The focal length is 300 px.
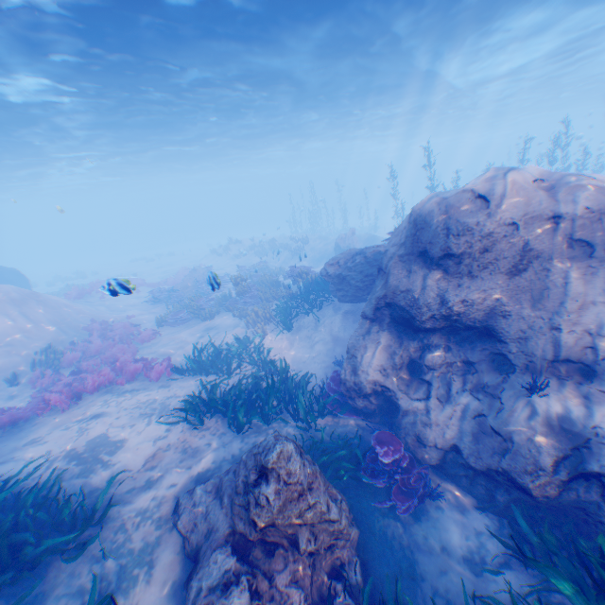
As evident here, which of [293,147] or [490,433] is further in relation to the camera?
[293,147]

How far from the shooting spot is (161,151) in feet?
108

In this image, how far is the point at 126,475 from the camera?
22.5 ft

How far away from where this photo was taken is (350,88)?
2192 cm

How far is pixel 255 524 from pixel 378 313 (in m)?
5.53

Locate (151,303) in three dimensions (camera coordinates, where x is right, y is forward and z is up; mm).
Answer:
(-10989, 22047, -103)

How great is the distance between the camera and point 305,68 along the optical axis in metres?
17.4

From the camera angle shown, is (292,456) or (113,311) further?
(113,311)

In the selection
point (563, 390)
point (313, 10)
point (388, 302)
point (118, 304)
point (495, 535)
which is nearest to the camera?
point (495, 535)

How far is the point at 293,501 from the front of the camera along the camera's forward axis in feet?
14.9

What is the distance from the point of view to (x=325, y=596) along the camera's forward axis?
4789 millimetres

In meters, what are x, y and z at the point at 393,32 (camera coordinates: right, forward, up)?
(4.48, 14.84, 13.24)

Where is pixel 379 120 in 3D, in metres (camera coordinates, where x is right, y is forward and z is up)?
(8.64, 33.94, 20.42)

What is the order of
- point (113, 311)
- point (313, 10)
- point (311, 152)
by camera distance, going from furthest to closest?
1. point (311, 152)
2. point (113, 311)
3. point (313, 10)

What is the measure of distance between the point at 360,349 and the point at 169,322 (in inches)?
512

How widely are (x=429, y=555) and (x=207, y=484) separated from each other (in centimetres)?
432

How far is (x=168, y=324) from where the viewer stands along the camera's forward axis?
56.1 ft

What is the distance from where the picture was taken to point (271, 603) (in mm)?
4340

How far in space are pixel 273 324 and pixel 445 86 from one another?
25.3 m

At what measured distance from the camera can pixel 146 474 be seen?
689 cm

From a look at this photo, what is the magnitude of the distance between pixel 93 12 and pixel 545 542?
1811 cm

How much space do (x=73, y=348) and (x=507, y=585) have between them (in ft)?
58.1

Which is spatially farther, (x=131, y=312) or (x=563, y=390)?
(x=131, y=312)
